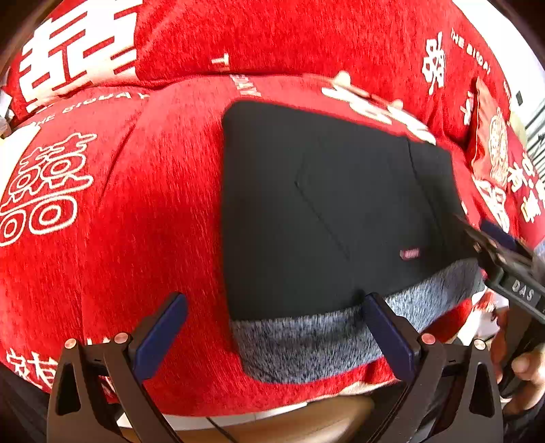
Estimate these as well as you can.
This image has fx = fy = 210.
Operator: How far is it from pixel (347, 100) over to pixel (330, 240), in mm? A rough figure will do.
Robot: Approximately 391 millimeters
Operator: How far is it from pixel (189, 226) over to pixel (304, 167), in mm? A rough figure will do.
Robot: Approximately 99 millimeters
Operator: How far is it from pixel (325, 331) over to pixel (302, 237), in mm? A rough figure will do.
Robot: Approximately 56 millimeters
